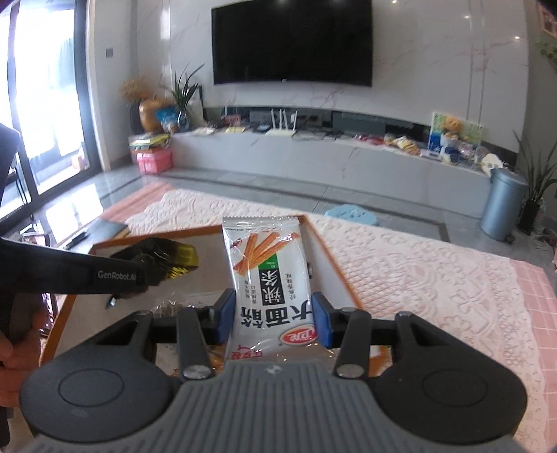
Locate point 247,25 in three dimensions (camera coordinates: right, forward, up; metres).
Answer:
(-0.194, 1.400, 1.464)

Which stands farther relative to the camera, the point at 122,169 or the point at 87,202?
the point at 122,169

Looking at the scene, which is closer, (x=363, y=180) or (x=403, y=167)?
(x=403, y=167)

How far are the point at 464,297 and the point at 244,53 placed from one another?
1.91m

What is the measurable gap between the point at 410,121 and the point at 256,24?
1.25 metres

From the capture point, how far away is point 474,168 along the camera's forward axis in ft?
4.02

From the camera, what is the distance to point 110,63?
1786 mm

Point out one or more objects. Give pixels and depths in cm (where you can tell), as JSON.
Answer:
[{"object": "green-black label", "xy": [268, 275], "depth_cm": 14.8}, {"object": "black-and-yellow packet", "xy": [167, 260]}, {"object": "pink embossed cloth-covered table", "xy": [417, 278], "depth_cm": 38.2}]

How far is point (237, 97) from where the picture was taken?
1.84m

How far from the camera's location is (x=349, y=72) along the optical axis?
1.36 metres

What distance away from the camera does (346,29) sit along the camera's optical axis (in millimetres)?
1203

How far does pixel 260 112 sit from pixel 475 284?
1.85m

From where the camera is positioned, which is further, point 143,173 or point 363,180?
point 143,173

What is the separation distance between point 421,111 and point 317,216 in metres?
1.42

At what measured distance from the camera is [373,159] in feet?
4.80

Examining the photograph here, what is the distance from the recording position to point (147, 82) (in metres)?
2.03

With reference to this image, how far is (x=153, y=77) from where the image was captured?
1.99 metres

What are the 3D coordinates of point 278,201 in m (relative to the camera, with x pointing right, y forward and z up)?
(0.022, 1.518, 0.189)
